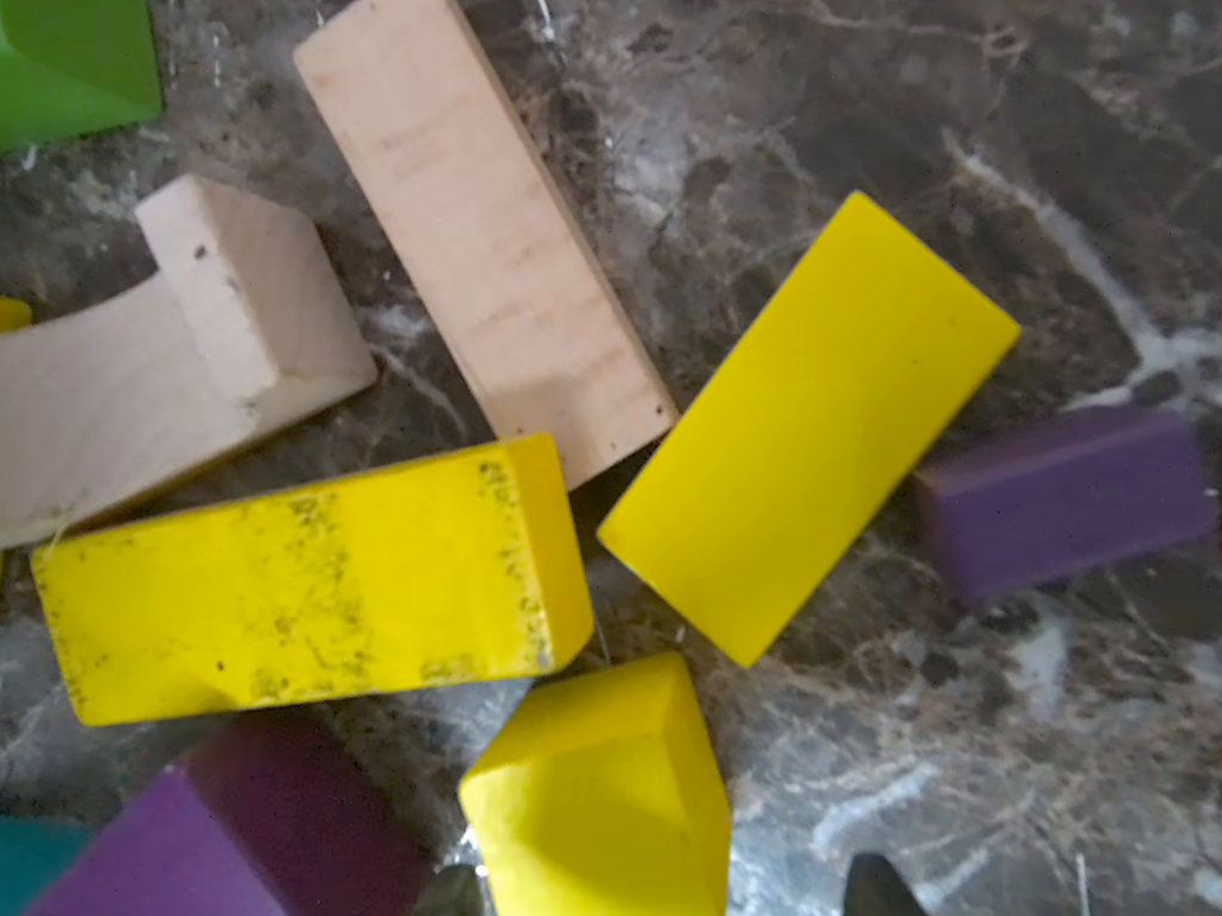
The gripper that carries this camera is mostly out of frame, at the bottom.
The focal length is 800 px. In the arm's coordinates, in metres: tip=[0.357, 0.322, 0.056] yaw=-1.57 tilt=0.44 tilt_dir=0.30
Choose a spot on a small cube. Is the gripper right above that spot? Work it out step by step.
Small cube: pixel (598, 819)
Going straight down, the gripper lands at: (676, 852)
Gap right in the picture ≈ -0.010 m
Gap up in the picture ≈ 0.004 m
Picture right, in the arm's axes = (cos(yaw), sin(yaw)) = (cos(-1.57), sin(-1.57)) = (0.001, -1.000)
Picture up, in the arm's axes = (-sin(yaw), cos(yaw)) = (1.000, 0.001)
Move = gap right * picture right + gap up * picture up = -0.010 * (0.001, -1.000) + 0.004 * (1.000, 0.001) = (0.004, 0.010) m
Goal = tip + move = (0.357, 0.322) + (0.004, 0.010) = (0.361, 0.332) m
Length of the move = sqrt(0.004^2 + 0.010^2) = 0.011 m
Lined up (within 0.02 m)? 0.011 < 0.02, so yes
